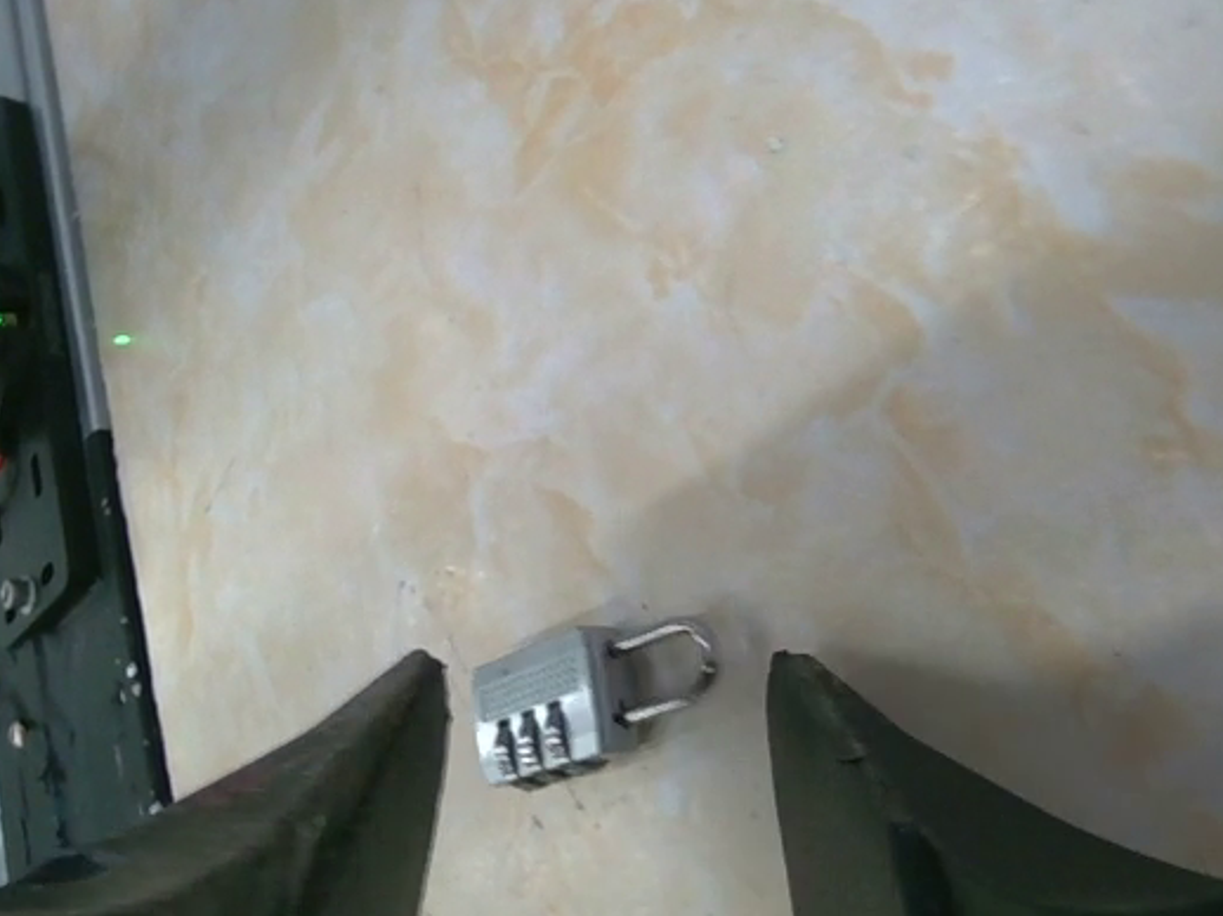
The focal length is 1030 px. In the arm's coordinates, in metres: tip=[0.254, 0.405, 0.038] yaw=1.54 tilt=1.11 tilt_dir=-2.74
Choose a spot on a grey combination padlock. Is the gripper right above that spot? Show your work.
Grey combination padlock: at (560, 702)
Going straight down, the gripper lands at: (704, 666)
Offset right in the image ≈ -0.023 m
Offset up in the image ≈ -0.007 m
Image right, in the arm's axes = (cos(yaw), sin(yaw)) = (cos(1.54), sin(1.54)) = (0.031, 1.000)
Image up, in the arm's axes = (-sin(yaw), cos(yaw)) = (-1.000, 0.031)
Move = offset right × image right + offset up × image up = -0.023 × (0.031, 1.000) + (-0.007) × (-1.000, 0.031) = (0.006, -0.023) m
Goal = tip + move = (0.254, 0.405) + (0.006, -0.023) = (0.260, 0.382) m
Length of the move = √(0.006² + (-0.023)²) = 0.024 m
Lined up (within 0.02 m)? 0.024 ≥ 0.02, so no
